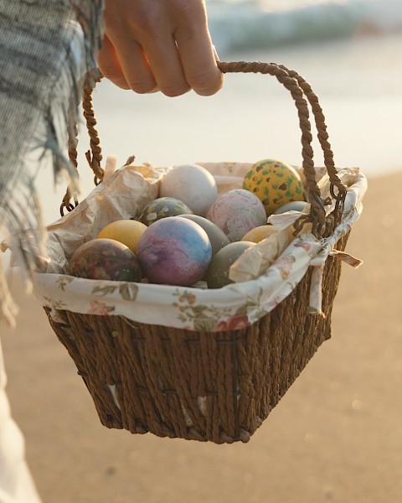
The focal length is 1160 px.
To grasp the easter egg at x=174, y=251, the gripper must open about 1.8 inches.
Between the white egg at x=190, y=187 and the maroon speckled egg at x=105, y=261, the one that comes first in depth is the maroon speckled egg.
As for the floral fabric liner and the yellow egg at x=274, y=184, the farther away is the yellow egg.
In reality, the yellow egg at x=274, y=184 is 1.7 inches wide.
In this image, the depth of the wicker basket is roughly 29.2 inches.
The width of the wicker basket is 7.5 inches.
